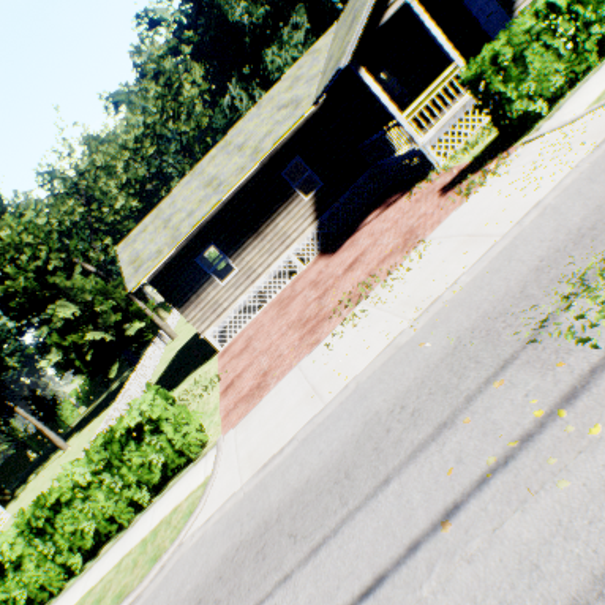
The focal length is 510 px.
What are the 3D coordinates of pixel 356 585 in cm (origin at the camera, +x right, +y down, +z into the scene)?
(53, 289, 502)

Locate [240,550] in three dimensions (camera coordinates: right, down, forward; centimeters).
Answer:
(-92, 368, 718)

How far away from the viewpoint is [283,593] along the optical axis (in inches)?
225

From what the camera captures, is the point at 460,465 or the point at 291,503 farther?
the point at 291,503

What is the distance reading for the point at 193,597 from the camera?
279 inches

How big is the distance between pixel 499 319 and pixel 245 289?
15.3 meters

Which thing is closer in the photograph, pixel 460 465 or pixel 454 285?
pixel 460 465

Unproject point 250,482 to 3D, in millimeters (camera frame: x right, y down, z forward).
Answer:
(-955, 3249, 8807)

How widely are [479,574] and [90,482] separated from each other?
11346mm

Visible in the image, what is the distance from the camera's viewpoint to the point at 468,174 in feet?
46.2

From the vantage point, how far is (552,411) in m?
5.07

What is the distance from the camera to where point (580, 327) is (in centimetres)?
577

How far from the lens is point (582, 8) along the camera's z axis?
13624mm

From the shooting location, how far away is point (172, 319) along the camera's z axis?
59.2m

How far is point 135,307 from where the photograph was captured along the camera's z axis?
42.6 meters

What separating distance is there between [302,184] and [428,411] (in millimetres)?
26375

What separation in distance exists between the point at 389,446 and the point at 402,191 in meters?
13.9

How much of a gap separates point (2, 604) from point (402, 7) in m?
21.6

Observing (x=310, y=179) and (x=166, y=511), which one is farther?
(x=310, y=179)

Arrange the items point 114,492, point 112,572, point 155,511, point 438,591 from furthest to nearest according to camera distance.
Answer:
point 114,492, point 155,511, point 112,572, point 438,591

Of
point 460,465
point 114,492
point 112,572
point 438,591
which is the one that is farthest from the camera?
point 114,492

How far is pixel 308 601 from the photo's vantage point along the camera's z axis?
5.31m

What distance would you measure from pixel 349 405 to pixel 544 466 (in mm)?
3987
